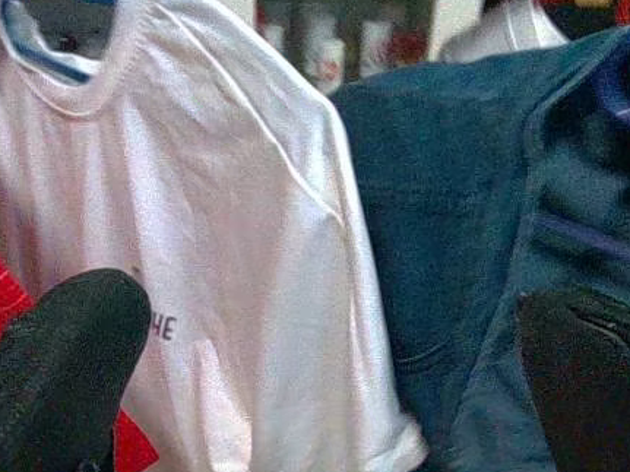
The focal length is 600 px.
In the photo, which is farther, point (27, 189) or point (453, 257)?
point (27, 189)

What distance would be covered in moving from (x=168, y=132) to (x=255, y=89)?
80mm

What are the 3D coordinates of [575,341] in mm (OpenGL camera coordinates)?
(37, -15, -86)

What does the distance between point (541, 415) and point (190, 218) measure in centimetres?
28.9

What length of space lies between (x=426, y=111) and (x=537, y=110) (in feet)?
0.221

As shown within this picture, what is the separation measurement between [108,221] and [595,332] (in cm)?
37.2

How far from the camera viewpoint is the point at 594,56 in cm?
22.5

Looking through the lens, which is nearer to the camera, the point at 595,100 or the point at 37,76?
the point at 595,100

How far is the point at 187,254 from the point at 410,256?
0.145 meters

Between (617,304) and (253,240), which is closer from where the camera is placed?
(617,304)

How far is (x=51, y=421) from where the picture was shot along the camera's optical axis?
0.064 meters

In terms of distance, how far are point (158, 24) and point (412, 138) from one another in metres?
0.139

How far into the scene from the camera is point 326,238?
0.928 feet

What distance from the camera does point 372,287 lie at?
28.6 cm

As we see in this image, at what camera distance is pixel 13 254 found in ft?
1.708

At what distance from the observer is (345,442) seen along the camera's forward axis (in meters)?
0.345

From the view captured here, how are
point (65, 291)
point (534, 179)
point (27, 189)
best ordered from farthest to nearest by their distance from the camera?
1. point (27, 189)
2. point (534, 179)
3. point (65, 291)

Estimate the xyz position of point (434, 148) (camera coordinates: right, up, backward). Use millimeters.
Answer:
(55, 41, -283)

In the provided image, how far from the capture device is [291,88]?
263mm

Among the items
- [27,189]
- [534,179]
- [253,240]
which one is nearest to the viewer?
[534,179]

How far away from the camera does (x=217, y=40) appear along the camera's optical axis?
0.280 m

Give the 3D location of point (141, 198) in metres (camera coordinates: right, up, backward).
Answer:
(-0.112, 0.024, -0.376)

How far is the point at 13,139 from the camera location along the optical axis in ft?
1.489
